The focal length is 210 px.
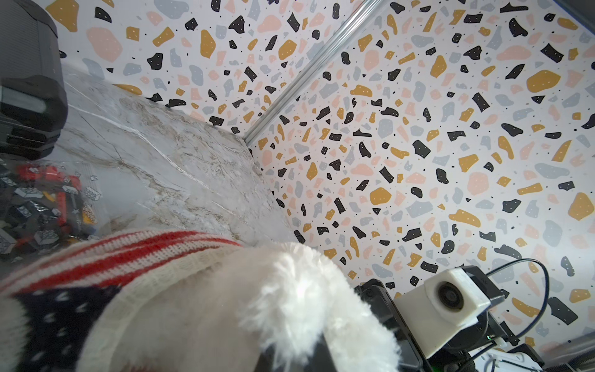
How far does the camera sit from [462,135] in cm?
63.3

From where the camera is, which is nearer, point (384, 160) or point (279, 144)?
point (384, 160)

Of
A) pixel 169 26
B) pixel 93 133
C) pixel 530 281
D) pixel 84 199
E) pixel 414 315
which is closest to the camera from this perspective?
pixel 414 315

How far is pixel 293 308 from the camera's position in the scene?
7.6 centimetres

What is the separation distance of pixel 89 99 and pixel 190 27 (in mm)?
258

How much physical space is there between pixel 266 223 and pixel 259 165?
0.340 meters

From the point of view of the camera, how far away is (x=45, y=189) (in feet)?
0.800

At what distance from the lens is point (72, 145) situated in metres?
0.324

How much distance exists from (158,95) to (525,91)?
1.013 m

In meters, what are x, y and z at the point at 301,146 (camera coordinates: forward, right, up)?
(0.815, 0.030, 0.179)

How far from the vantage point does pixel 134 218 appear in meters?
0.334

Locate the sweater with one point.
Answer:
[106, 257]

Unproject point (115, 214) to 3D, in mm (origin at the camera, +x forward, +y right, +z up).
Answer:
(316, -270, -26)

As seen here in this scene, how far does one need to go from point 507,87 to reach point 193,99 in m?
0.916

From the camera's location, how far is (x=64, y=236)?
0.236 meters

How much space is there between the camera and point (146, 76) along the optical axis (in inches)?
20.14

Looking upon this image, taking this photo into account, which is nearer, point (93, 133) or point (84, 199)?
point (84, 199)

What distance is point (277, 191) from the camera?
84.8cm
